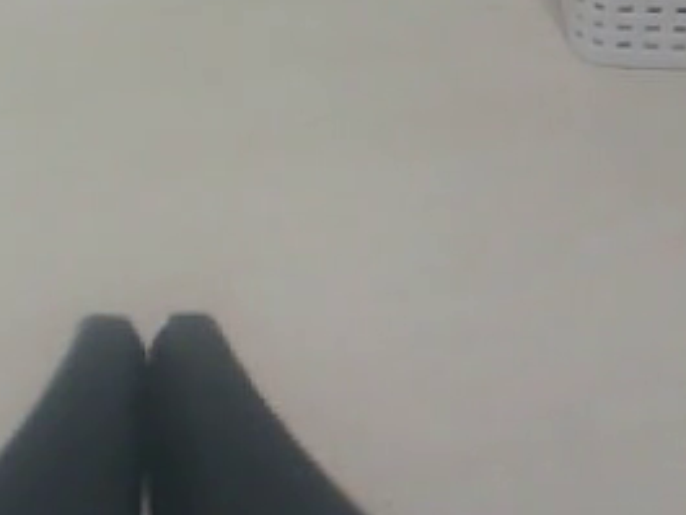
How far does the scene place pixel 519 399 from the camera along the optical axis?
396mm

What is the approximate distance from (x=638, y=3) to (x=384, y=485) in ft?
0.750

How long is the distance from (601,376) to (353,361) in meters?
0.073

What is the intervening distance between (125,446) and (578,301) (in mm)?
348

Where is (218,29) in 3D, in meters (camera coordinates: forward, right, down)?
(0.557, -0.054, -0.100)

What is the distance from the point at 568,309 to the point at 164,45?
0.220 meters

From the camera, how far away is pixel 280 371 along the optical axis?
404 mm

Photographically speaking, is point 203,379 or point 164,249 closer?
point 203,379

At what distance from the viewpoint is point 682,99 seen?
509 millimetres

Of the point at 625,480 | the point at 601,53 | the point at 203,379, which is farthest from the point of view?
the point at 601,53

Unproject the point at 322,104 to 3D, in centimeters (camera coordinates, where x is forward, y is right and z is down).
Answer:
(51.1, -0.8, -6.1)

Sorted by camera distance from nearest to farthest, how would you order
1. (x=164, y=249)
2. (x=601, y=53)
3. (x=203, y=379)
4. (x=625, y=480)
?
(x=203, y=379)
(x=625, y=480)
(x=164, y=249)
(x=601, y=53)

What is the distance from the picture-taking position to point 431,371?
404 mm

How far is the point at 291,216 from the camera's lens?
45.9 cm

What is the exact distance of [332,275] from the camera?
0.436 m

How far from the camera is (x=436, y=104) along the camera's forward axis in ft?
1.672

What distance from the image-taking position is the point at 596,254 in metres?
0.444

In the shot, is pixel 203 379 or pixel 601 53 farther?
pixel 601 53

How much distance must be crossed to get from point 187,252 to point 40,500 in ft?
1.198

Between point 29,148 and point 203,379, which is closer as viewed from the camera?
point 203,379

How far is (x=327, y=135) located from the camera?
496 millimetres

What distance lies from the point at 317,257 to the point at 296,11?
166 millimetres

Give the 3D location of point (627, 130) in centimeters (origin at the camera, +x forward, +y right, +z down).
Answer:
(49.6, 10.5, -4.8)
